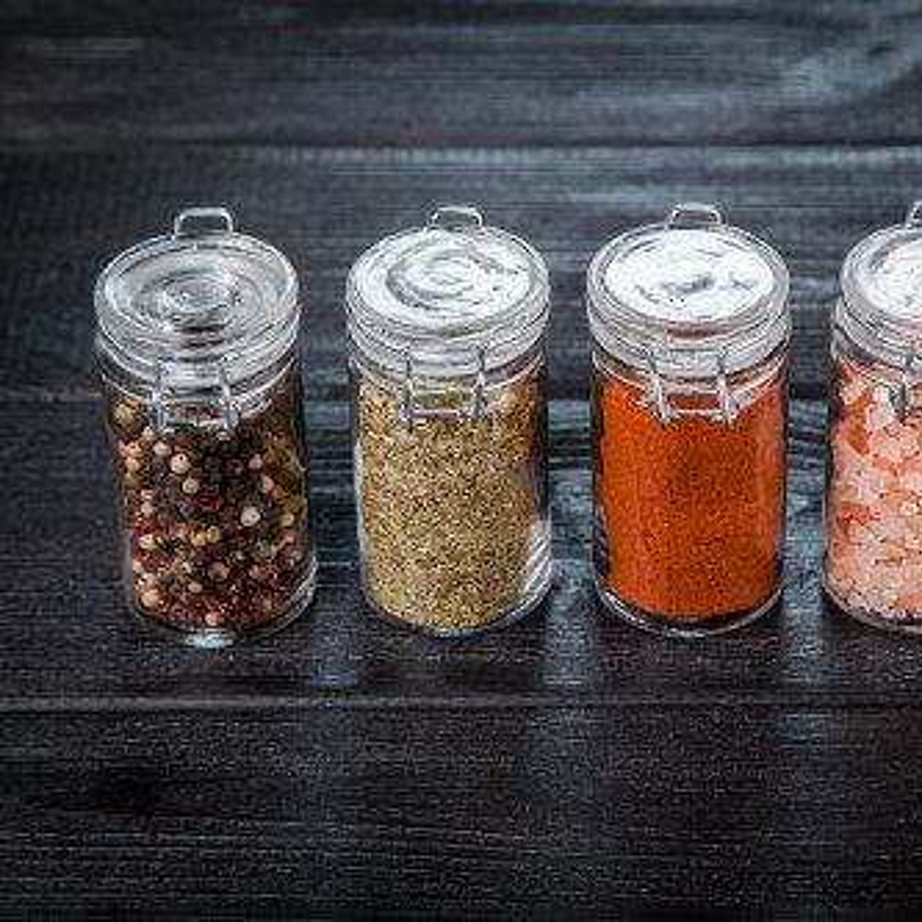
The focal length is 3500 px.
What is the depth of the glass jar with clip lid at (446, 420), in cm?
78.4
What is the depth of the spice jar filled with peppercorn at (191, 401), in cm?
78.5
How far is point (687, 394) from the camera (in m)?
0.783
